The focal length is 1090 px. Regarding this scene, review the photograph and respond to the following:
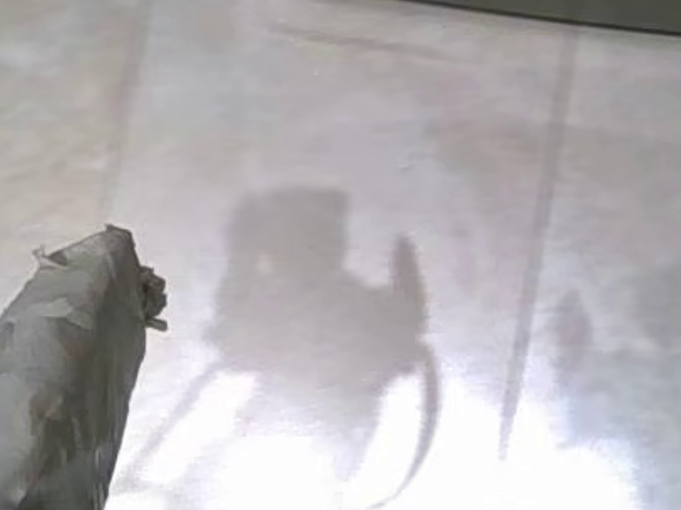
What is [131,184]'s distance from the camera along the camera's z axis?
924mm

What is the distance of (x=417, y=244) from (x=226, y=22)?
24.8 centimetres

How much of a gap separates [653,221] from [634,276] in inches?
1.88

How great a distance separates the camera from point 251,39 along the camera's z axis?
93.3cm

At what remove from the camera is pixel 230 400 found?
0.886 metres

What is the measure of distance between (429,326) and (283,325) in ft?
0.388

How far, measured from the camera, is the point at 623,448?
2.796ft

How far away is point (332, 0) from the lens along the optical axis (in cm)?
92.9

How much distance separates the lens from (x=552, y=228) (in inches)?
34.91

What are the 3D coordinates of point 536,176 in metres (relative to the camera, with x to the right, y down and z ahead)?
(0.160, -0.064, 0.895)

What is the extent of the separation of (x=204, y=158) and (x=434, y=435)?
0.973ft

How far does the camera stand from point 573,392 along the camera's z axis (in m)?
0.863

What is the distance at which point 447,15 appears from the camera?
92.0cm

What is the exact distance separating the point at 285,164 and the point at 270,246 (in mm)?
69

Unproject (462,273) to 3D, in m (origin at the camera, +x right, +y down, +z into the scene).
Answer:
(0.100, 0.015, 0.887)

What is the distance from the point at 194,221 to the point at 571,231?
12.13 inches

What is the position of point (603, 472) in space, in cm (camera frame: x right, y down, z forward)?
(20.9, 17.2, 85.0)

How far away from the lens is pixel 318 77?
923 mm
